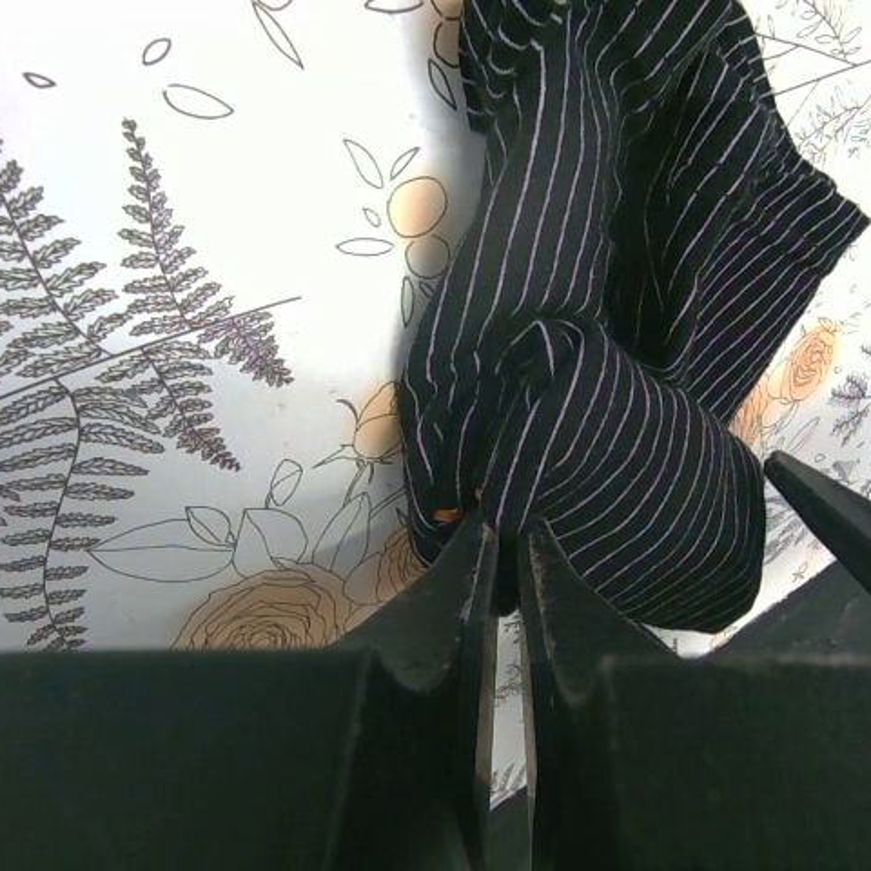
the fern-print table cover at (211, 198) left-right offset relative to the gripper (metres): 0.047 to the left
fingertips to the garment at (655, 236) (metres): 0.066
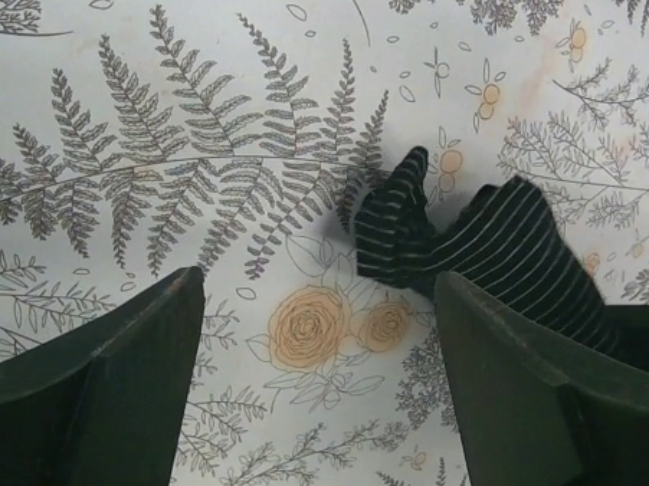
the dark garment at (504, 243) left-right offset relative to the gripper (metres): 0.068 to the right
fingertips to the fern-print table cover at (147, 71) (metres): 0.094
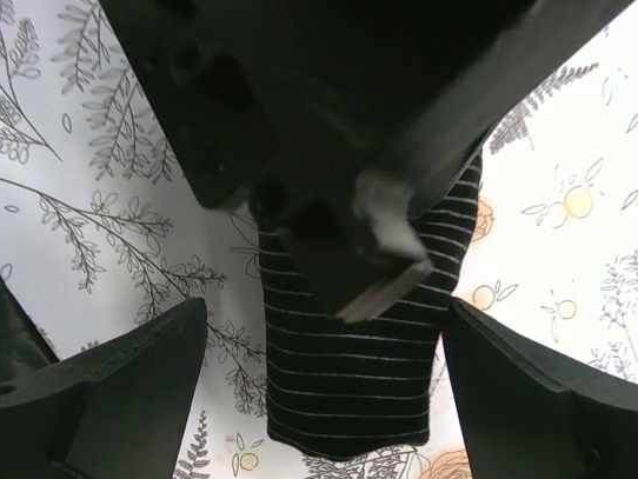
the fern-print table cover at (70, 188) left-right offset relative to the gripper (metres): 0.083 to the left
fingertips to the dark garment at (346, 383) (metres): 0.035
